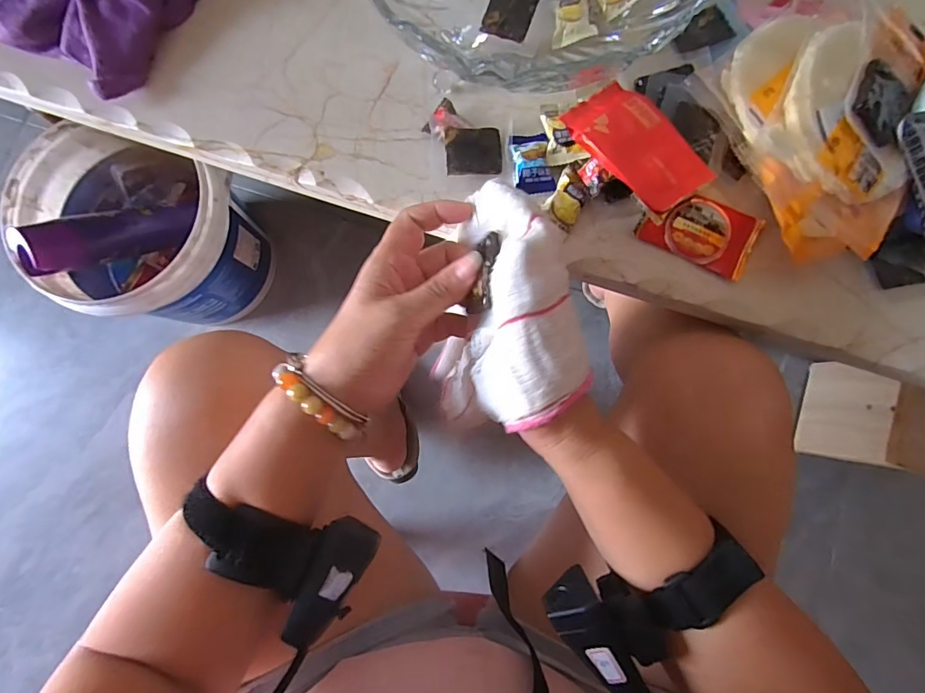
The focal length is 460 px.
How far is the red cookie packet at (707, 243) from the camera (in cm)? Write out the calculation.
Edge pixels: (644, 211), (748, 259)
Real size ≈ 8.2 cm
Apparent size = √((748 − 644)² + (259 − 211)²) = 115 px
Depth = focal length × real size / apparent size = 460 × 8.2 / 115 = 32.8 cm
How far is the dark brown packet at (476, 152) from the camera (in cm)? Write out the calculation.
Edge pixels: (444, 151), (502, 151)
Real size ≈ 4.3 cm
Apparent size = 502 − 444 = 58 px
Depth = focal length × real size / apparent size = 460 × 4.3 / 58 = 34.1 cm
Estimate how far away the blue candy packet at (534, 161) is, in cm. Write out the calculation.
Edge pixels: (534, 134), (534, 196)
Real size ≈ 4.5 cm
Apparent size = 196 − 134 = 62 px
Depth = focal length × real size / apparent size = 460 × 4.5 / 62 = 33.4 cm
